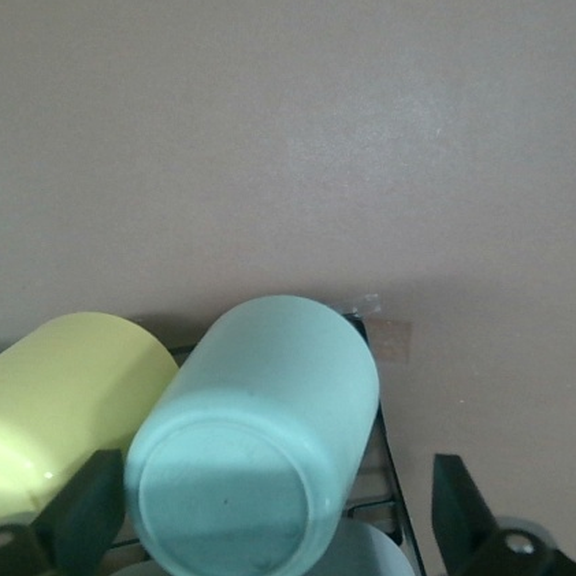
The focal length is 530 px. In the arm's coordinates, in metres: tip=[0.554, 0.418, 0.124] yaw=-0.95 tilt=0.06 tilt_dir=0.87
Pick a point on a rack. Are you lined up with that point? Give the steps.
Rack: at (391, 490)
Where the gripper would land: (283, 465)
Offset right in the image ≈ 0.050 m
Offset up in the image ≈ -0.070 m
Image right, in the arm's axes = (cos(yaw), sin(yaw)) = (cos(-0.95), sin(-0.95)) = (0.582, -0.813)
Image up, in the arm's axes = (-sin(yaw), cos(yaw)) = (0.813, 0.582)
Move = offset right × image right + offset up × image up = 0.050 × (0.582, -0.813) + (-0.070) × (0.813, 0.582) = (-0.028, -0.081) m
Goal = tip + move = (0.554, 0.418) + (-0.028, -0.081) = (0.526, 0.337) m
Distance to move = √((-0.028)² + (-0.081)²) = 0.086 m
Lined up (within 0.02 m)? 0.086 ≥ 0.02, so no
